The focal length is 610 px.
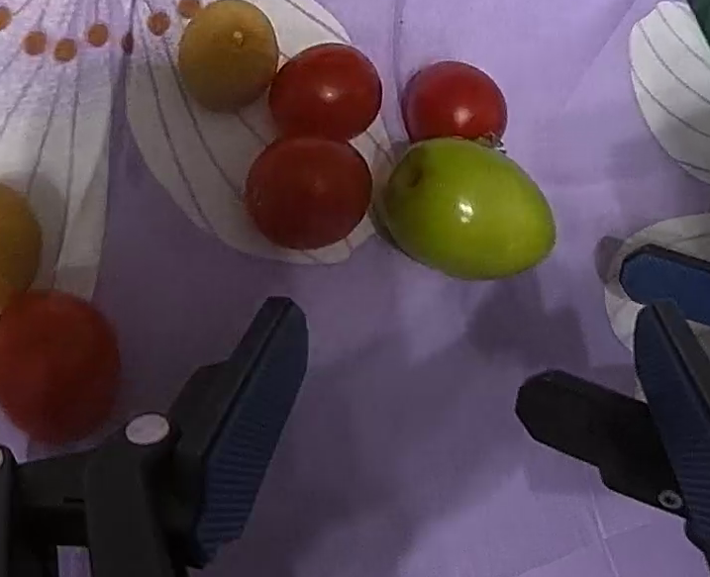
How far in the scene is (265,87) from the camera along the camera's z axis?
0.145m

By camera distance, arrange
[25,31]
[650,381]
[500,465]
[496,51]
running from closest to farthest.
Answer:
[650,381]
[25,31]
[500,465]
[496,51]

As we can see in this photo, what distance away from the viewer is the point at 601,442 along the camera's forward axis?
4.47 inches

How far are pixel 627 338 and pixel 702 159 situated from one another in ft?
0.234

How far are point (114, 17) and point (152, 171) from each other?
0.041 metres

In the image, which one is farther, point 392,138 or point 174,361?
point 392,138

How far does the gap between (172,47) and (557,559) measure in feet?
0.558

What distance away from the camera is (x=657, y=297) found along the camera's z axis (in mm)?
161

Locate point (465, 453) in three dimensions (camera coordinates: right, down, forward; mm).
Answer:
(27, 43, 151)

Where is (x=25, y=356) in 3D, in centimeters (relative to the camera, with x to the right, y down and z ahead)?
(-6.2, 1.6, 10.2)

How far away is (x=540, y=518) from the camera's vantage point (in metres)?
0.152

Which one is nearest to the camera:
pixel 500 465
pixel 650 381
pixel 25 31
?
pixel 650 381

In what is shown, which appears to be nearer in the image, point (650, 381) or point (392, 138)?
point (650, 381)

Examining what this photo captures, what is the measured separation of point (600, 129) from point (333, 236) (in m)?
0.107

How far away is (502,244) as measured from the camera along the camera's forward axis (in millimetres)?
142

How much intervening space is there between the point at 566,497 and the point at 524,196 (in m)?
0.085

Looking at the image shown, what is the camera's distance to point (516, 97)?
181mm

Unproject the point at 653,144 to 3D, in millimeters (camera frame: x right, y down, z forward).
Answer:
(102, -47, 187)

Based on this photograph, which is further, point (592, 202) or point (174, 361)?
point (592, 202)

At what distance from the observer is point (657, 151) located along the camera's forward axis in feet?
0.613

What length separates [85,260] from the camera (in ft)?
0.426

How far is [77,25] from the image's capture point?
0.131 m

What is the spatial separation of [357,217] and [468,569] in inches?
3.63
